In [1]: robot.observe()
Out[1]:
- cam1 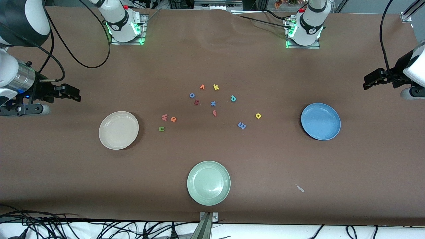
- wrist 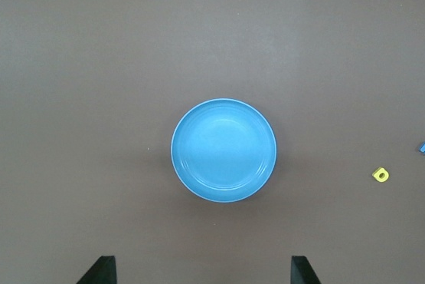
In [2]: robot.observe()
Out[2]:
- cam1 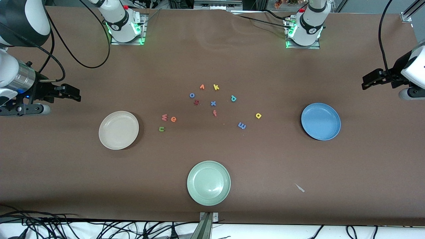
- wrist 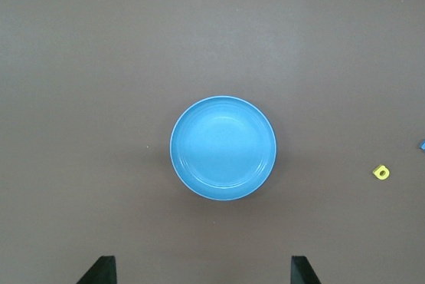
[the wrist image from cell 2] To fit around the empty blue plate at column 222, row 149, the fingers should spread 19.8 cm.
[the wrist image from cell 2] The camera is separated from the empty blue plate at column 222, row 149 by 56.9 cm.
